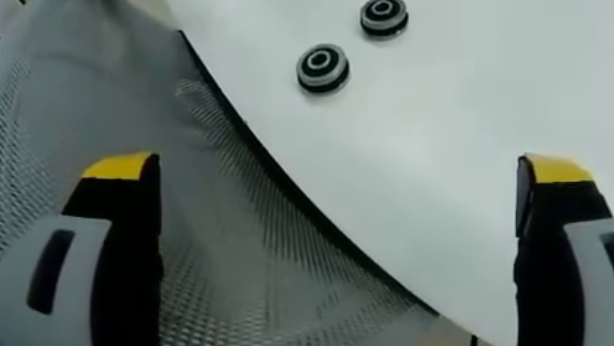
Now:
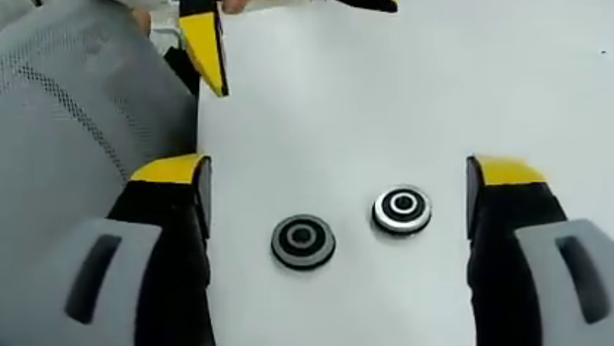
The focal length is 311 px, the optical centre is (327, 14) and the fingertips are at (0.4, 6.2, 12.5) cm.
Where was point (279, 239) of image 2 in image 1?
[302, 69]
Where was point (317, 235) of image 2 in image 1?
[331, 55]
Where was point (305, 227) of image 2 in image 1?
[321, 53]
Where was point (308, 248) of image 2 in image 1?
[327, 67]
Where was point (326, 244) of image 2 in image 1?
[339, 60]
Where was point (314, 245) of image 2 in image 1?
[331, 63]
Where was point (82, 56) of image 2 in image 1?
[80, 26]
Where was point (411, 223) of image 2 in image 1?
[392, 19]
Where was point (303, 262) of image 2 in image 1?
[326, 80]
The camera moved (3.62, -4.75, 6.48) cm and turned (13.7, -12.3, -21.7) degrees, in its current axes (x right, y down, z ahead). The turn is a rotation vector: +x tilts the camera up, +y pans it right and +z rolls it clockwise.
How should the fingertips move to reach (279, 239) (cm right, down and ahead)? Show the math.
In image 1: (302, 69)
Lens distortion: too large to triangulate
Depth by eye ≈ 16.6 cm
Right of the camera ≈ -3.3 cm
Down from the camera ≈ 15.0 cm
Offset = (right, down, depth) - fingertips = (-3.3, 15.0, 16.6) - (0.4, 6.2, 12.5) = (-3.7, 8.8, 4.1) cm
If I closed now, would that point be between the fingertips? no
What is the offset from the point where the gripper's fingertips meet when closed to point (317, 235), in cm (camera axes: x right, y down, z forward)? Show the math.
In image 1: (331, 55)
Lens distortion: too large to triangulate
Depth by eye ≈ 16.7 cm
Right of the camera ≈ -0.7 cm
Down from the camera ≈ 14.5 cm
Offset = (right, down, depth) - fingertips = (-0.7, 14.5, 16.7) - (0.4, 6.2, 12.5) = (-1.1, 8.3, 4.2) cm
If I closed now, would that point be between the fingertips? no
